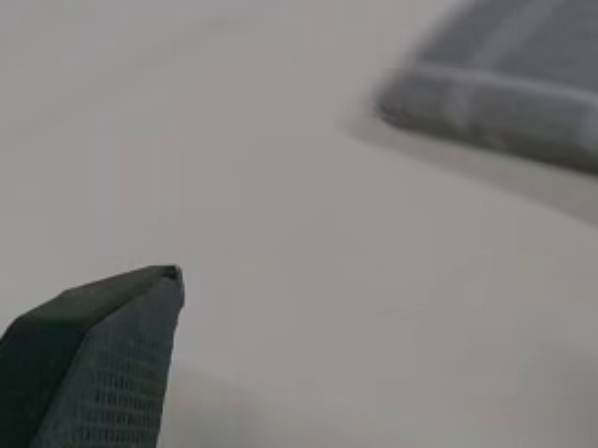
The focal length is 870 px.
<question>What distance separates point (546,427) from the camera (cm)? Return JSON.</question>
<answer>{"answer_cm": 12.9}</answer>
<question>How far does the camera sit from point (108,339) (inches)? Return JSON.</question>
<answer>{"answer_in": 3.2}</answer>
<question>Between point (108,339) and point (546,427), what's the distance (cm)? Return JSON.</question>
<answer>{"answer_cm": 7.5}</answer>
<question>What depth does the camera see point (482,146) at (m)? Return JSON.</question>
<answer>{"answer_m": 0.202}</answer>
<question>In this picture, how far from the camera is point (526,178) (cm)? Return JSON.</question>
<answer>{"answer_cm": 18.8}</answer>
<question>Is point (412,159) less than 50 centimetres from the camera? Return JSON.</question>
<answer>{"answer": true}</answer>
